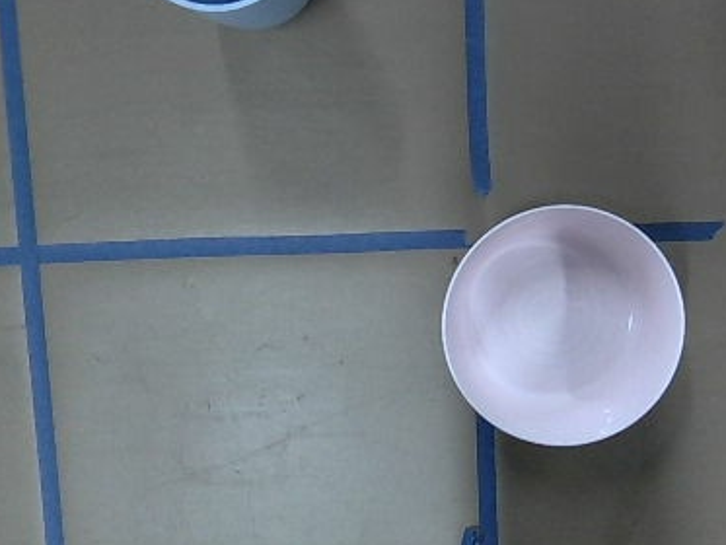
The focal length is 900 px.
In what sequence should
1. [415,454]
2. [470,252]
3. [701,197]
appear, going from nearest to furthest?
[470,252]
[701,197]
[415,454]

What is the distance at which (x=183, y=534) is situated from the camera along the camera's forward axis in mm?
511

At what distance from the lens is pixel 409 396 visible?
0.49 metres

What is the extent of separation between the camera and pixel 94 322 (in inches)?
19.80

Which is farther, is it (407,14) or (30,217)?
(30,217)

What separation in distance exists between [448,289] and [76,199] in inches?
8.09

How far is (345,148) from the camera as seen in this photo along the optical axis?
0.48 metres

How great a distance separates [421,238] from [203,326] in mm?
127

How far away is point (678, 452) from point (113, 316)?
31.7 centimetres

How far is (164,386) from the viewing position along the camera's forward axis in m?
0.50

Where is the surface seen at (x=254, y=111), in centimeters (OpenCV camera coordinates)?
(-5.6, -8.4, 48.3)

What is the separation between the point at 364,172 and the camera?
0.48 metres

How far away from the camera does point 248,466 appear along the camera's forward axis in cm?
50.4

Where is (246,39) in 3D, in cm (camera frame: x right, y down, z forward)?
(-5.9, -12.0, 47.9)

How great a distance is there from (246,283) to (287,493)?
0.12 m

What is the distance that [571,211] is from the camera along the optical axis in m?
0.43

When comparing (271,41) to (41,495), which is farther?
(41,495)

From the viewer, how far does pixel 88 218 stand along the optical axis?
49.8 cm

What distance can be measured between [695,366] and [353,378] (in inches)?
7.38

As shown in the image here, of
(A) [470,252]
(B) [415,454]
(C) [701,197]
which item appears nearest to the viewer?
(A) [470,252]

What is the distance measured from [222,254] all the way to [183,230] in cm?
2.4

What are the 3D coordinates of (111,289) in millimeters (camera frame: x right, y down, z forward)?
(-133, 9, 500)

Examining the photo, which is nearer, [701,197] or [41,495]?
[701,197]
